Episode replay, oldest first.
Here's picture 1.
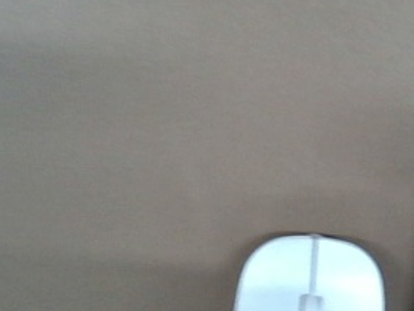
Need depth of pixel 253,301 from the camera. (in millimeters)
217 millimetres
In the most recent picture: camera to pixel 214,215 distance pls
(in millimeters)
234 millimetres
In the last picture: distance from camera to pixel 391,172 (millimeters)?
221 millimetres
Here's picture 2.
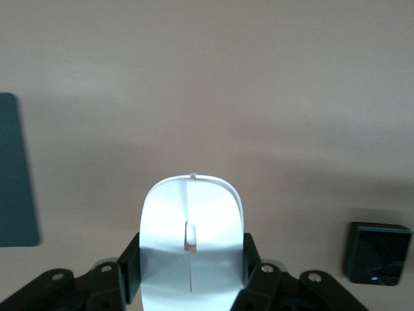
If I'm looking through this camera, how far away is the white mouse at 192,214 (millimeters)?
125 millimetres
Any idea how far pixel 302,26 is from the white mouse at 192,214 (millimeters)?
273 millimetres
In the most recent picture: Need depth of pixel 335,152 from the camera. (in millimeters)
319 millimetres
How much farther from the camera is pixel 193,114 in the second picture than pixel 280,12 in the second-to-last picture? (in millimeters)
93 millimetres
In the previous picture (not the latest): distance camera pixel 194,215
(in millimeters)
235 millimetres
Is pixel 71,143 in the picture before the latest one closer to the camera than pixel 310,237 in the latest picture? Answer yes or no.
Yes
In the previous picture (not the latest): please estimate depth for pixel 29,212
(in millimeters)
245 millimetres
